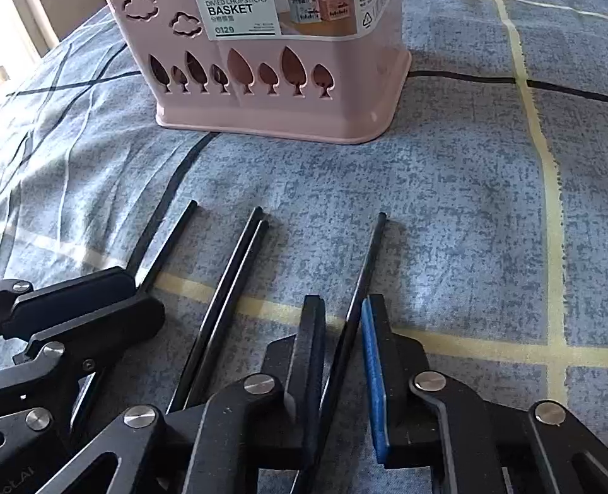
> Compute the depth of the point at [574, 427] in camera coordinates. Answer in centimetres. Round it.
6 cm
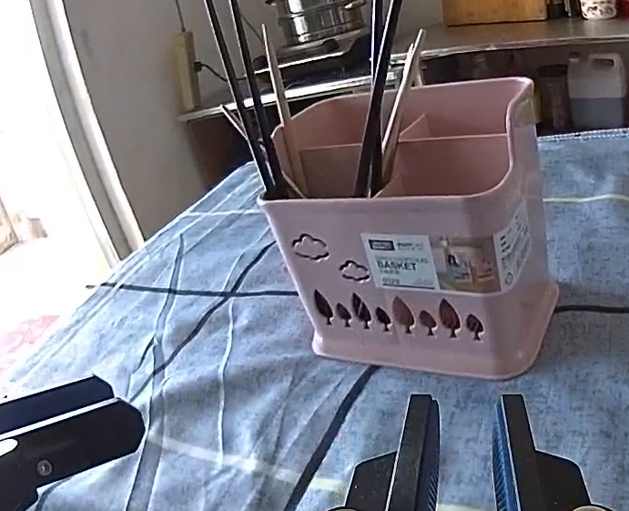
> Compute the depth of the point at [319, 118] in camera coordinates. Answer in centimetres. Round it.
36 cm
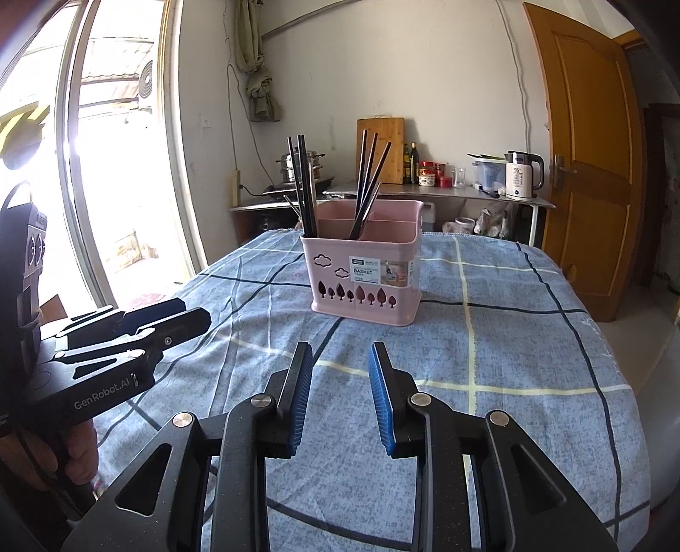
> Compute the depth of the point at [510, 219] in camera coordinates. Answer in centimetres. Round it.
129 cm
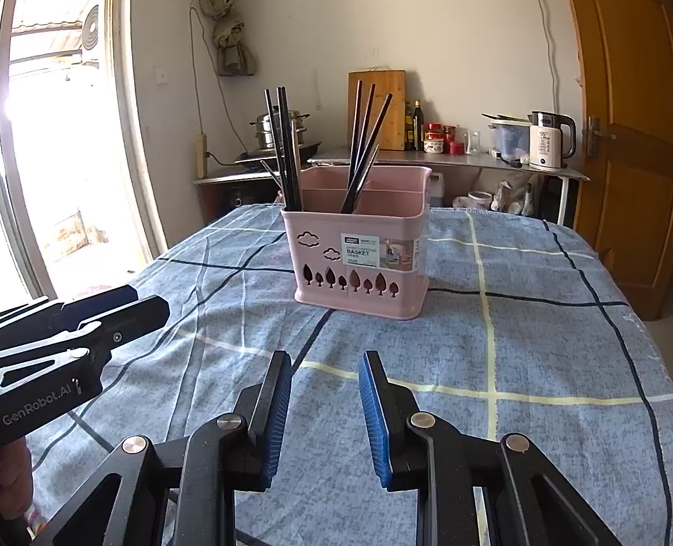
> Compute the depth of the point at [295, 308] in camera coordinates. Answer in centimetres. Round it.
35 cm
